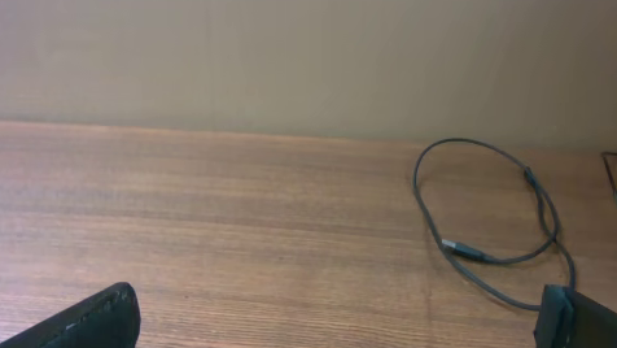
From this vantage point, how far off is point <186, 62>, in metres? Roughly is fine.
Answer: 0.62 metres
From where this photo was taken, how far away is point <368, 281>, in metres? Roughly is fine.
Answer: 0.37 metres
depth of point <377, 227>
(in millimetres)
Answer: 431 millimetres
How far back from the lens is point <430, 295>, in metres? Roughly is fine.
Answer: 0.35 metres
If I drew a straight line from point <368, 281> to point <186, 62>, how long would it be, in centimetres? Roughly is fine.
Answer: 43 centimetres
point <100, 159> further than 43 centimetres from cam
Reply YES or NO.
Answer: YES
